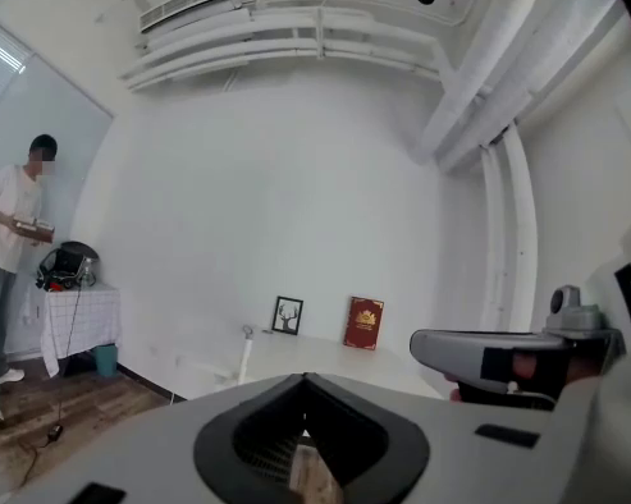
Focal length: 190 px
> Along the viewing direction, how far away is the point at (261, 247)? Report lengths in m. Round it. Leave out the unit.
1.12
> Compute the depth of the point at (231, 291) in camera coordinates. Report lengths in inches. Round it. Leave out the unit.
42
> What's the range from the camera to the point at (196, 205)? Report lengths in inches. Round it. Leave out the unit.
47
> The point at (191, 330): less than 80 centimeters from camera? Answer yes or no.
no
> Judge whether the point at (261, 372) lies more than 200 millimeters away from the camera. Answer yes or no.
yes
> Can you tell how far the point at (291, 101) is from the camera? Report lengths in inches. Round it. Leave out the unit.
53
